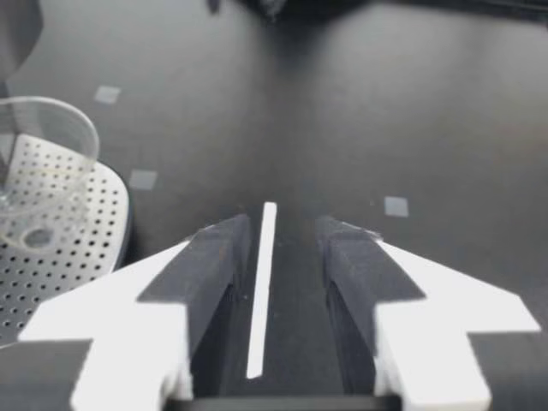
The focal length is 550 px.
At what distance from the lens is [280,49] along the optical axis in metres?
0.544

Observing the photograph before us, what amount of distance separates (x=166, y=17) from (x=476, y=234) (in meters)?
0.367

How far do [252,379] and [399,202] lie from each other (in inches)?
7.48

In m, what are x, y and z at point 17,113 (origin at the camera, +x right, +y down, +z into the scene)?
(-0.202, -0.066, 0.402)

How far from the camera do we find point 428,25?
1.947 ft

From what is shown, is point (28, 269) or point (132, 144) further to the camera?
point (132, 144)

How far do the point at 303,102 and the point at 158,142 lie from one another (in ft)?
0.451

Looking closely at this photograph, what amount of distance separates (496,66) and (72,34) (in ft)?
1.392

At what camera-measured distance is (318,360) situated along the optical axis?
36.8 centimetres

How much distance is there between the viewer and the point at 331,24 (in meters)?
0.576

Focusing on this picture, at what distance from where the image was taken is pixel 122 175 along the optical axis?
1.437ft

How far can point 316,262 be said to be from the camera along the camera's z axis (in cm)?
41.1

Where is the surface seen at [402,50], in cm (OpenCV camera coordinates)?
(11.5, -15.8, 56.5)

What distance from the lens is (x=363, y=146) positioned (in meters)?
0.483

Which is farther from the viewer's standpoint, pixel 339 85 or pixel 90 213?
pixel 339 85

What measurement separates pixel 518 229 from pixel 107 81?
37.9cm

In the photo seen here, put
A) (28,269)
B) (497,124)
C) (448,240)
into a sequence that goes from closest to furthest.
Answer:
(28,269) < (448,240) < (497,124)

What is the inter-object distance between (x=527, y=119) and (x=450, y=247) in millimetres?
178

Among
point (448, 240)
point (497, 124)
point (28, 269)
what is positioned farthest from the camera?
point (497, 124)

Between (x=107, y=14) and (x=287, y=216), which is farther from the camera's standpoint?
(x=107, y=14)

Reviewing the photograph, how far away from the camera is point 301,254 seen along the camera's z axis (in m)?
0.414

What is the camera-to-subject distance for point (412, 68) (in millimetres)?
549

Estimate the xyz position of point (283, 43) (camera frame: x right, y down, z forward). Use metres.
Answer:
(-0.007, -0.161, 0.550)
